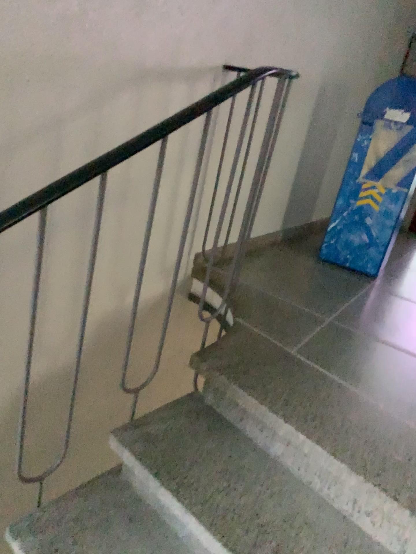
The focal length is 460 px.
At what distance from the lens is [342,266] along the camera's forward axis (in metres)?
2.72

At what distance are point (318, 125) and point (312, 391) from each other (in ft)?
6.66

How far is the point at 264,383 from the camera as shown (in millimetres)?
1448

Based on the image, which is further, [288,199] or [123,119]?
[288,199]

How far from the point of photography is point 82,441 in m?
2.04

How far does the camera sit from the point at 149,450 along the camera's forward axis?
1.31 m

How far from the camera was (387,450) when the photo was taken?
1243 millimetres

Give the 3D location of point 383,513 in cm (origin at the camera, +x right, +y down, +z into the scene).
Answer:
(45, 62, 117)

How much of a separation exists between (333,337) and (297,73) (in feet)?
4.19

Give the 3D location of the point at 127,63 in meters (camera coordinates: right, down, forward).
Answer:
(-0.25, -0.67, 1.47)

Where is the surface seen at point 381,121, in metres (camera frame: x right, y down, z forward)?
(0.94, -0.81, 2.47)

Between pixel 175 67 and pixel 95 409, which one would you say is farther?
pixel 95 409

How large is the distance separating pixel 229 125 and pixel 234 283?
0.74 m

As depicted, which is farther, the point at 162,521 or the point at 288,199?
the point at 288,199

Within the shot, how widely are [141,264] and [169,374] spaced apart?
4.42 ft

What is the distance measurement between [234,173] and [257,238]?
2.24 ft

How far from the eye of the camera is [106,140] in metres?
1.52

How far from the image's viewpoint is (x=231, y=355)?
1583 mm

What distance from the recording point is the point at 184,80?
1726mm

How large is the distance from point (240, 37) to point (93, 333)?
1.37 meters

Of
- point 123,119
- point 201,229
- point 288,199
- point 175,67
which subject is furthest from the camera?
point 288,199

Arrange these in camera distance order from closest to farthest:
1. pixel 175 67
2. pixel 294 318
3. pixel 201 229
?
1. pixel 175 67
2. pixel 294 318
3. pixel 201 229

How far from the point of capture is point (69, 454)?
201cm
